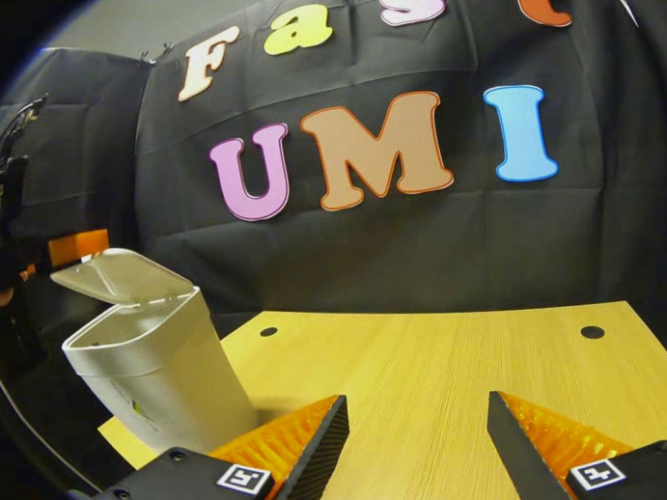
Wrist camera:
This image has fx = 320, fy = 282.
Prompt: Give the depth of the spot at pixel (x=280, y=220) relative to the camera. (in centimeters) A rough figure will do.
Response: 93 cm.

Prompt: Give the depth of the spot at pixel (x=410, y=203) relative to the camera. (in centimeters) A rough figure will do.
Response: 79 cm.

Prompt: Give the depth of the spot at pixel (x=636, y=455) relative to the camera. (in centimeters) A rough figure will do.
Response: 4 cm.

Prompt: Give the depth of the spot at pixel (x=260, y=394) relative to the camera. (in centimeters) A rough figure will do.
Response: 57 cm.

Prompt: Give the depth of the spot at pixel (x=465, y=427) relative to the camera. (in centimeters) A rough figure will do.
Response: 37 cm.

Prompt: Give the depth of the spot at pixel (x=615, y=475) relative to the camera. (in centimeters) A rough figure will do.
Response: 4 cm.

